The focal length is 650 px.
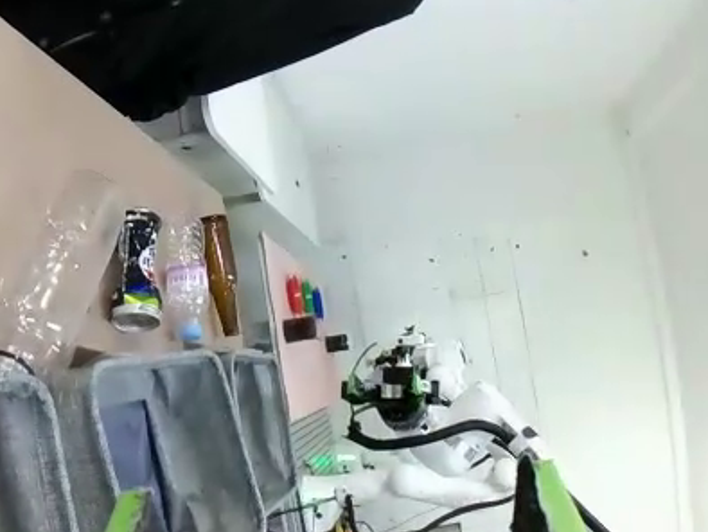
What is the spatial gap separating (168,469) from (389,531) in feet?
6.471

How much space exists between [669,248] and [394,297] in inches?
58.82

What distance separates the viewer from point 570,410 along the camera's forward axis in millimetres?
3320

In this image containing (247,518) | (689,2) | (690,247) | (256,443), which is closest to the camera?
(247,518)

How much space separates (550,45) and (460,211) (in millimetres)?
1137

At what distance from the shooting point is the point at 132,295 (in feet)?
2.198

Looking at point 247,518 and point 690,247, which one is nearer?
point 247,518

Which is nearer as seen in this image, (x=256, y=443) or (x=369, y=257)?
(x=256, y=443)

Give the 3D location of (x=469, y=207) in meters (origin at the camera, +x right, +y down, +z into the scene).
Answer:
(0.631, -0.321, 3.502)

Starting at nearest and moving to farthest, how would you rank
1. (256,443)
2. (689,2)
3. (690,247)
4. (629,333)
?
(256,443) → (689,2) → (690,247) → (629,333)

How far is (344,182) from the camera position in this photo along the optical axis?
3.597 meters

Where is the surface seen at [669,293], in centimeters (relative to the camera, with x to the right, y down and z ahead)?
(167.4, 12.3, 318.2)

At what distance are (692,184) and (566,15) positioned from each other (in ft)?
3.271

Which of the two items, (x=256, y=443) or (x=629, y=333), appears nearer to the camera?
(x=256, y=443)

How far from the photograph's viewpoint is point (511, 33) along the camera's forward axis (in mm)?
2506

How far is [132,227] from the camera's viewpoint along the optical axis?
2.277 ft

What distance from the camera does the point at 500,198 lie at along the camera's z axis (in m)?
3.486

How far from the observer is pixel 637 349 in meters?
3.309

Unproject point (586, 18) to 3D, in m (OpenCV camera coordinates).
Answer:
(0.947, -1.008, 2.408)

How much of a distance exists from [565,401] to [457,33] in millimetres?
1984

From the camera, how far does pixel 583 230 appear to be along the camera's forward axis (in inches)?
134.25

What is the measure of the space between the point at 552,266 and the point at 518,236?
9.75 inches

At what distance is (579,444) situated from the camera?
10.796ft
